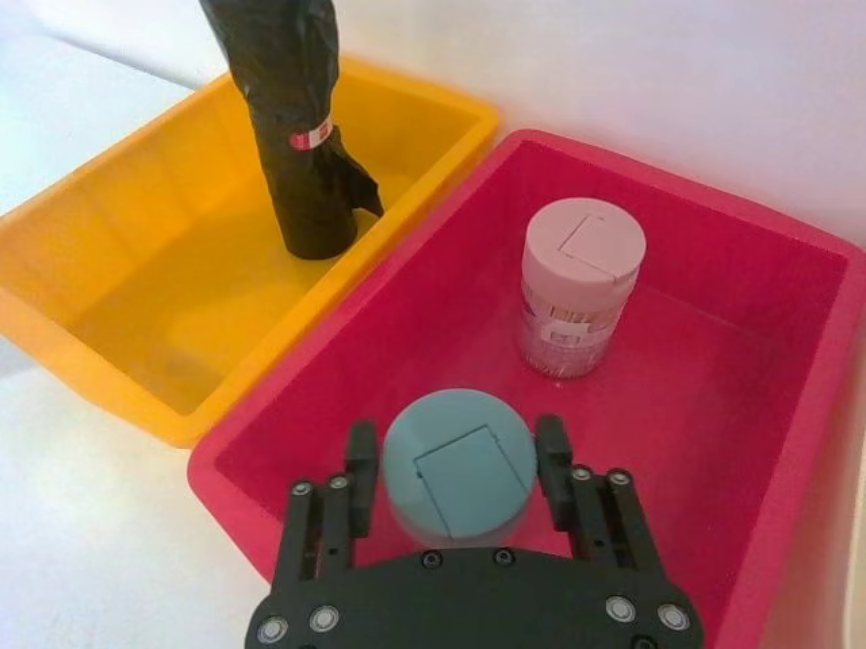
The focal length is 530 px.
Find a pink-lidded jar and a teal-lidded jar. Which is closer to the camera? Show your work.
Pink-lidded jar: at (578, 284), depth ≈ 21.4 cm
Teal-lidded jar: at (453, 472), depth ≈ 16.1 cm
Depths: 16.1 < 21.4
Closer to the camera: teal-lidded jar
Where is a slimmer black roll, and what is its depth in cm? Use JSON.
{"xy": [298, 122], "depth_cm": 25.3}
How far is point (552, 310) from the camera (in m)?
0.232
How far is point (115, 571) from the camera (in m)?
0.238
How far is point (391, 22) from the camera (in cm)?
32.3
